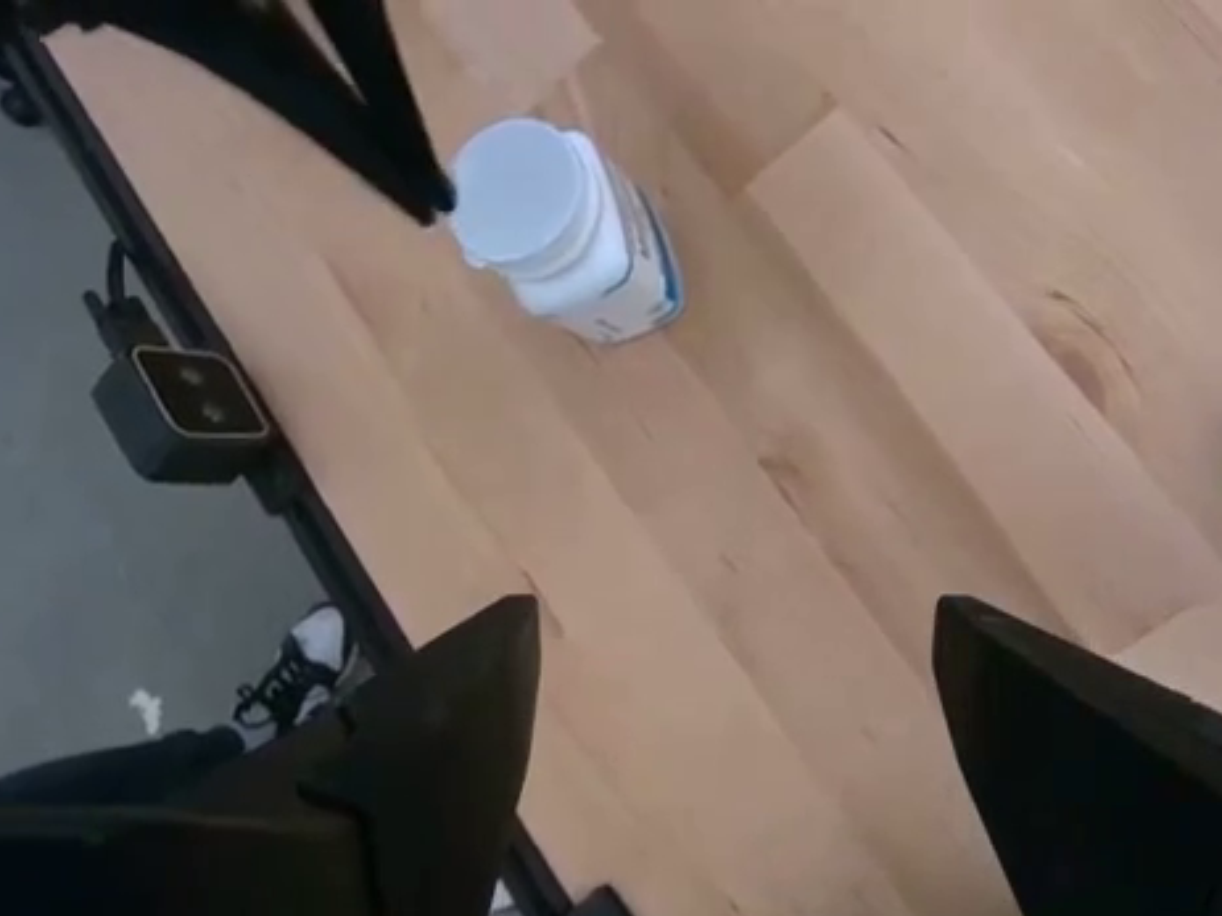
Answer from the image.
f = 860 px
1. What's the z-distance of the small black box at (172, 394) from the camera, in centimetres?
31.2
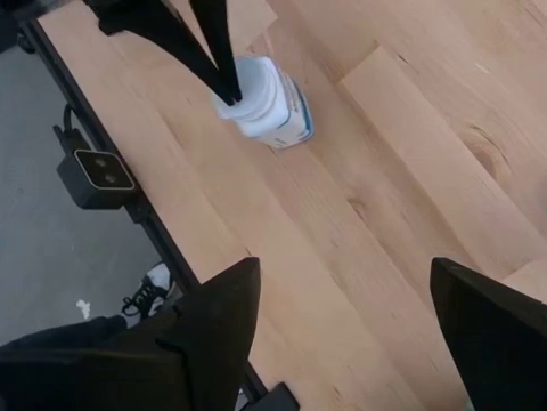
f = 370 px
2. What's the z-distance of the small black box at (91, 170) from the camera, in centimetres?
31.0
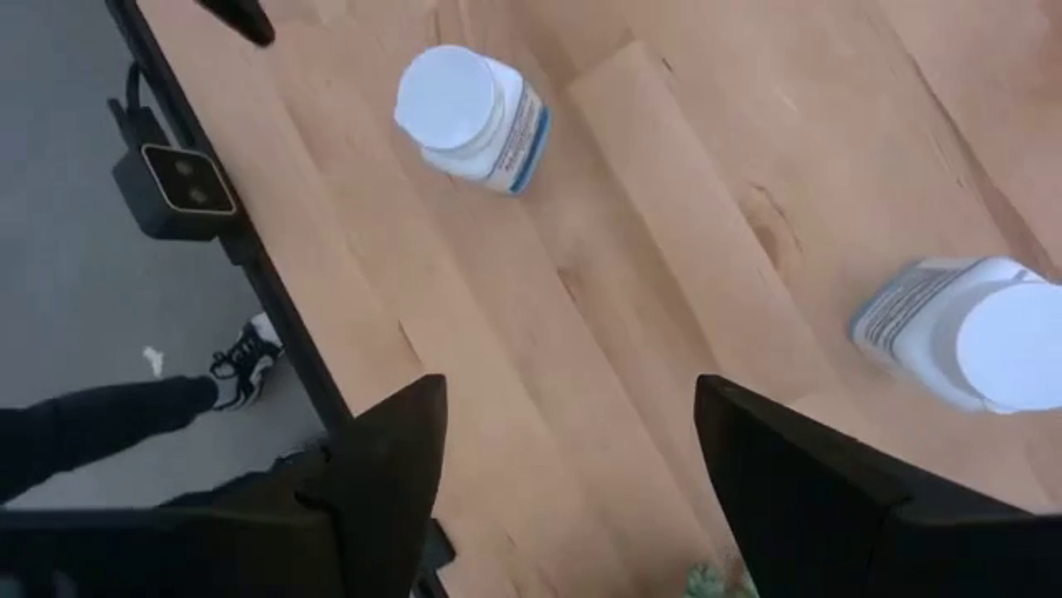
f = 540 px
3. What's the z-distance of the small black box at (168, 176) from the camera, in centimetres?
29.0
